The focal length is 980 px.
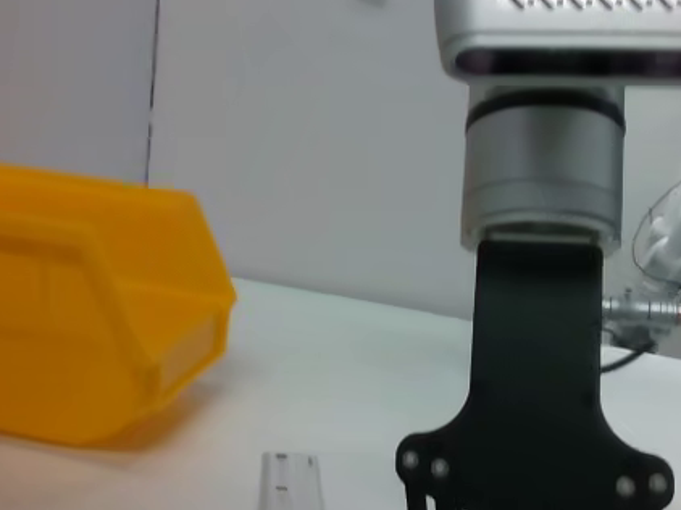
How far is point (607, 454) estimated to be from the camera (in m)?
0.28

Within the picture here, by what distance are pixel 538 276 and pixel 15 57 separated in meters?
0.55

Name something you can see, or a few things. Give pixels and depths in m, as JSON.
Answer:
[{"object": "yellow bin", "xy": [23, 307], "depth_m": 0.490}]

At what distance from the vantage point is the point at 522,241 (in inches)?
11.27

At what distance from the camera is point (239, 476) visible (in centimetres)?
50.1

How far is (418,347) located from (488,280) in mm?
481

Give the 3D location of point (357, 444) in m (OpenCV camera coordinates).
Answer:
(0.010, 0.109, 0.562)

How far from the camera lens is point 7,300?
49.1 centimetres

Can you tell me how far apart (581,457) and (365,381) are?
15.48 inches

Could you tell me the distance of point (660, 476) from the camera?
27.9 cm

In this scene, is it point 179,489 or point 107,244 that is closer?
point 179,489

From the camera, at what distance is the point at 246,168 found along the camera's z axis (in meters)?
0.90

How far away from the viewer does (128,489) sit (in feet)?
1.55

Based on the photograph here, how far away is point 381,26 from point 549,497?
0.63 metres

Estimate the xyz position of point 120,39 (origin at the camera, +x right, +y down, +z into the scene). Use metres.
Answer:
(-0.190, -0.186, 0.852)

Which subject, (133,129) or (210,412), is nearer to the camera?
(210,412)

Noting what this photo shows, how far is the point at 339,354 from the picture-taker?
72.3 cm

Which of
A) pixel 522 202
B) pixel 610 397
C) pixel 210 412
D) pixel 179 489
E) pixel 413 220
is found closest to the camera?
pixel 522 202
